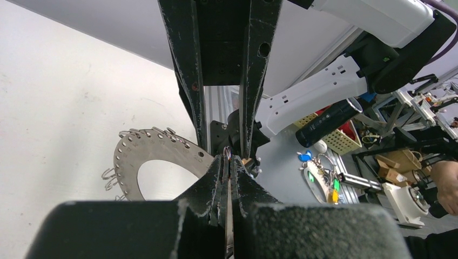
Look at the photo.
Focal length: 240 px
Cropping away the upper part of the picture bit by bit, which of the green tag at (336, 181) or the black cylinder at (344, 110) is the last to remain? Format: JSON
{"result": "the green tag"}
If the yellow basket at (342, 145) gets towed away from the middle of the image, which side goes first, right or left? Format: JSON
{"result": "right"}
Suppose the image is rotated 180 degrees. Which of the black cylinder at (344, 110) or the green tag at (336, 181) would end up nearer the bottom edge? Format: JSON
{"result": "the black cylinder"}
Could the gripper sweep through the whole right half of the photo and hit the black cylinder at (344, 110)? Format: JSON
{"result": "yes"}
